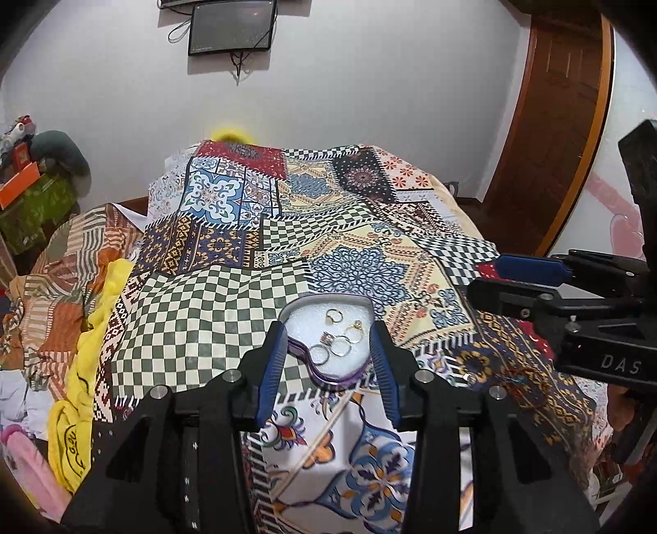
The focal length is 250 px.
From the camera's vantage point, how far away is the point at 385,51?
99.5 cm

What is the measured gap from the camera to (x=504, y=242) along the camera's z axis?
1.657 meters

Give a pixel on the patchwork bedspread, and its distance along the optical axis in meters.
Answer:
[229, 320], 0.259 meters

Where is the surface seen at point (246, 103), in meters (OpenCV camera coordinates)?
(-0.416, -0.811, 1.033)

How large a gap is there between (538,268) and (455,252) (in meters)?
0.252

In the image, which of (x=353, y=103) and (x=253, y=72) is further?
(x=353, y=103)

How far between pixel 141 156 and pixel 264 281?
129.3 centimetres

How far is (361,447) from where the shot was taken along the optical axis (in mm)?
170

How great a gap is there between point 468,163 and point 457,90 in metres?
0.644

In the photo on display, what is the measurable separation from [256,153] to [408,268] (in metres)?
0.551

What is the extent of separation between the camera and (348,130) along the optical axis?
130.6 centimetres

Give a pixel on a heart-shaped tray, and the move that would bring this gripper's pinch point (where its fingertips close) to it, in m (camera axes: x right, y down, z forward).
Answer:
[295, 307], offset (-0.034, 0.009, 0.126)

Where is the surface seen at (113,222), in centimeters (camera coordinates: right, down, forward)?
(-71.5, -13.9, 60.2)

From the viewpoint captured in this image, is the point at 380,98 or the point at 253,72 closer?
the point at 253,72

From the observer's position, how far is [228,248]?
37.8 centimetres

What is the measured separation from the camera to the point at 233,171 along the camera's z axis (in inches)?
19.44

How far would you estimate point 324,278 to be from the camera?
12.22 inches

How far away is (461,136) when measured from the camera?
1507mm

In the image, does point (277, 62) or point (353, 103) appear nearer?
point (277, 62)
